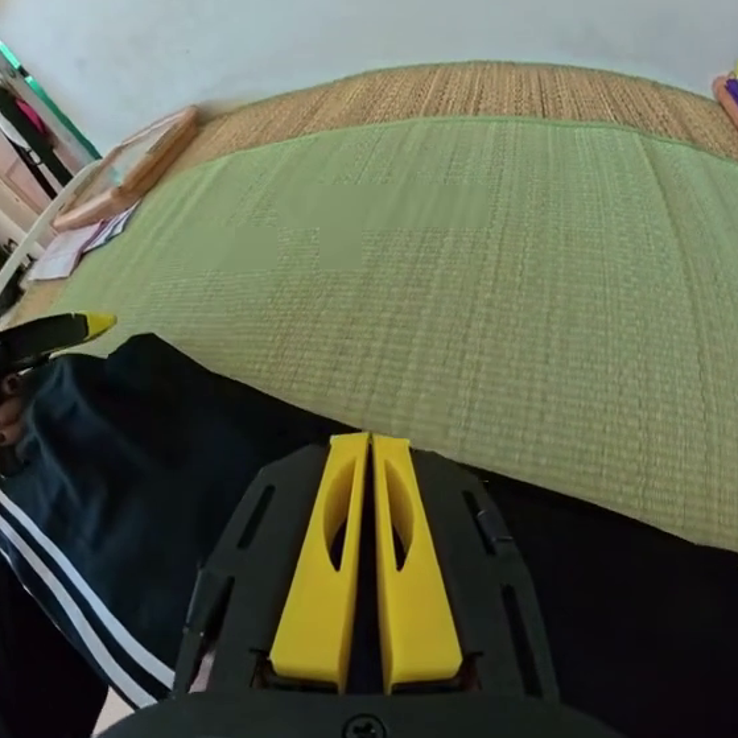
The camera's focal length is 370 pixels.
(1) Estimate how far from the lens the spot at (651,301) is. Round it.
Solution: It's roughly 32 centimeters from the lens.
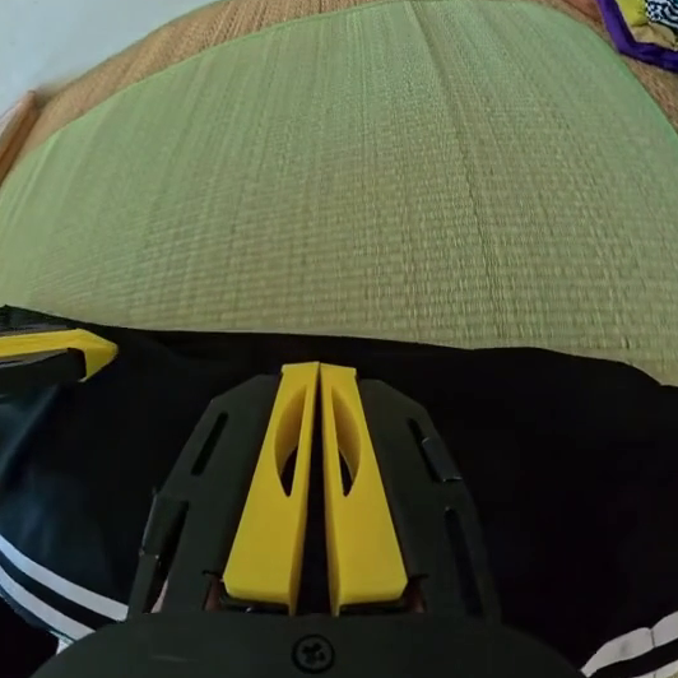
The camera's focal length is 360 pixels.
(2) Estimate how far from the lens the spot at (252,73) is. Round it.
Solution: It's roughly 47 centimeters from the lens.
